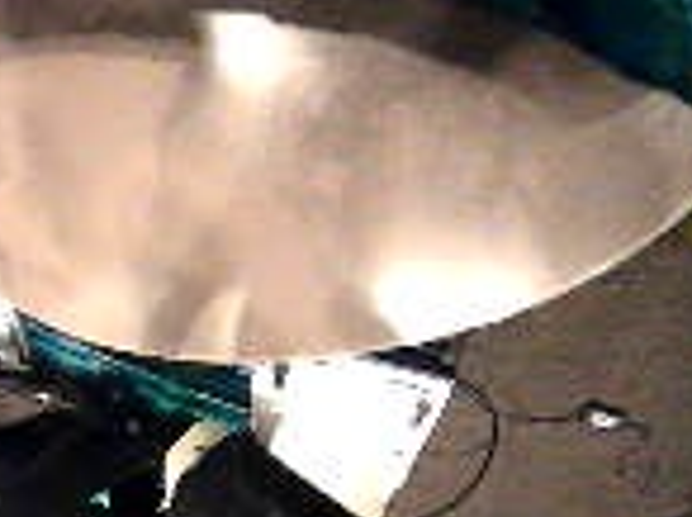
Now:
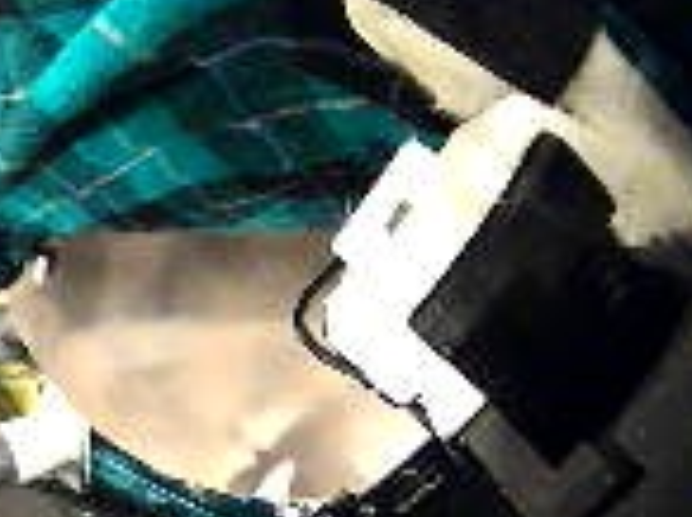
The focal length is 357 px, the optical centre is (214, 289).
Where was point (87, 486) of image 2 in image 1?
[29, 362]
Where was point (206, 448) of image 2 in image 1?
[107, 288]
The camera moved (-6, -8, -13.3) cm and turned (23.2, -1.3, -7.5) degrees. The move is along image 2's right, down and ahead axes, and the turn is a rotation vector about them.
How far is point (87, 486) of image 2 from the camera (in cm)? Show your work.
Same point in image 1: (29, 362)
Lens distortion: too large to triangulate
Depth by eye ≈ 53.7 cm
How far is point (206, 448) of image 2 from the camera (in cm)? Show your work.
Same point in image 1: (107, 288)
Lens distortion: too large to triangulate
Depth by eye ≈ 34.2 cm
